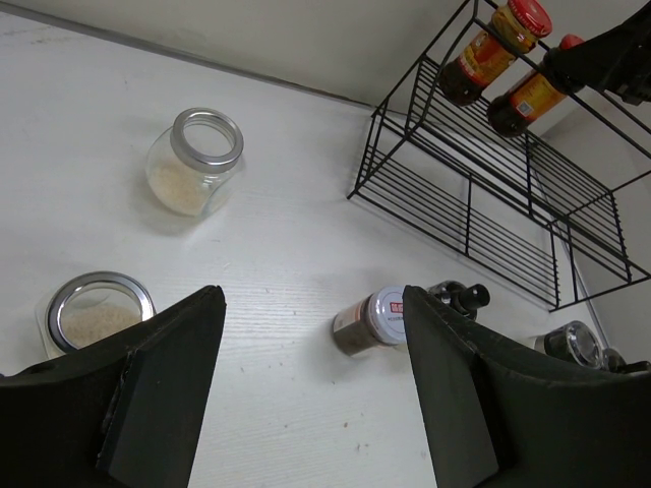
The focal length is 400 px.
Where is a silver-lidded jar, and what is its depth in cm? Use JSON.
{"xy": [98, 304], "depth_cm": 37.2}
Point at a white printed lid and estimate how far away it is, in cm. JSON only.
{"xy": [385, 307], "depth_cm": 41.0}
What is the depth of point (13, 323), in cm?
33.9
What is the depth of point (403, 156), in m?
0.68
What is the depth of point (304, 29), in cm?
57.0
